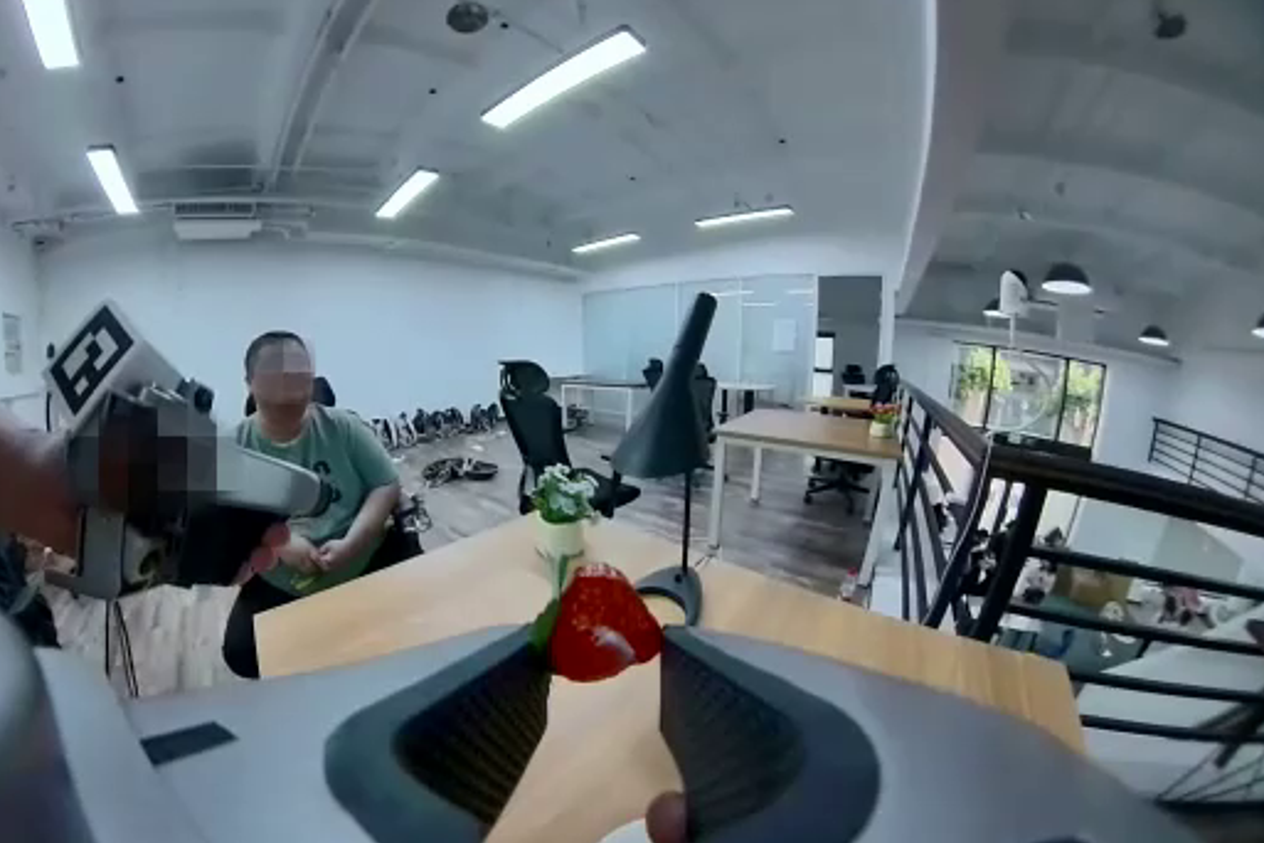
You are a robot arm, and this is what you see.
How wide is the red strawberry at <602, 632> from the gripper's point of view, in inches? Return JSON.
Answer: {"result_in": 1.1}
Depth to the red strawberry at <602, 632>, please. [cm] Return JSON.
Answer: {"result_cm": 9.6}
